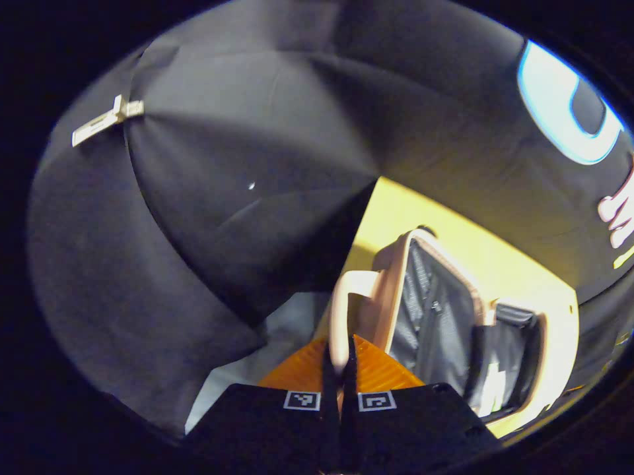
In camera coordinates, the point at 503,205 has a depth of 0.307 m.
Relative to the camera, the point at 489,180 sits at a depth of 0.282 m.
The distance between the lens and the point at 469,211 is 0.384 m.
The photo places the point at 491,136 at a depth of 0.203 m.
